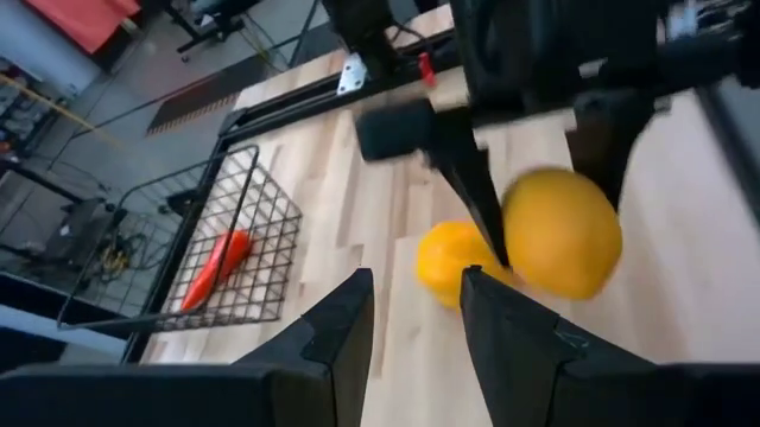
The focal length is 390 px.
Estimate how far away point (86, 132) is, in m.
4.435
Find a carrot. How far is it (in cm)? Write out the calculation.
Pixel: (202, 286)
Edges: (181, 301), (246, 233)
Size in the image = √((246 - 181)² + (301 - 233)²) = 94 px
Actual size ≈ 13.4 cm
Depth = focal length × actual size / size in the image = 390 × 13.4 / 94 = 55.6 cm
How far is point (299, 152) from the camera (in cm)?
64.9
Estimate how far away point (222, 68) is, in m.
3.494
